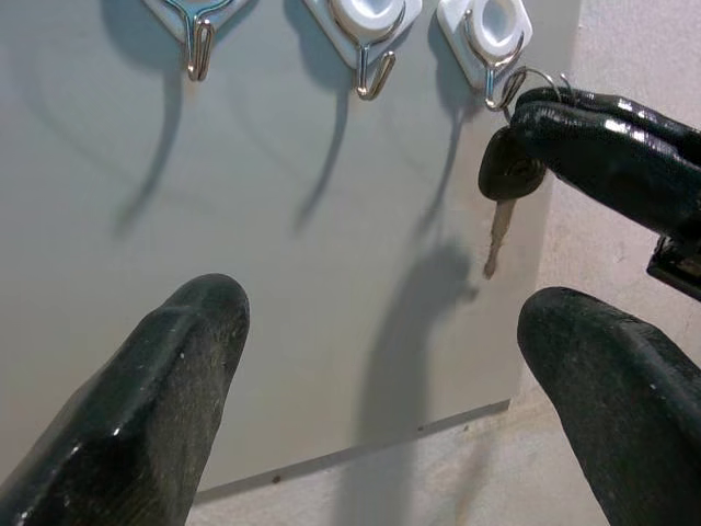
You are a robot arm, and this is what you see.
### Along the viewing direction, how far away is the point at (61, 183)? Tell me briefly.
The camera is 5.6 inches from the point at (61, 183).

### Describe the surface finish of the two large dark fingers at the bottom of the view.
They are dark and mostly matte, with small pale specks and a few shiny spots.

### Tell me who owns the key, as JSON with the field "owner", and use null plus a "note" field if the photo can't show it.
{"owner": null, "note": "The photo can't show who owns the key."}

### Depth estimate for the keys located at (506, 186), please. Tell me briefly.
Approximately 8.1 inches.

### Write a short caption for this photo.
Key at a wall hook

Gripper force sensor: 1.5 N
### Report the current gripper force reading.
1.5 N

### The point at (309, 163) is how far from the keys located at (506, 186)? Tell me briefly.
approx 3.6 inches

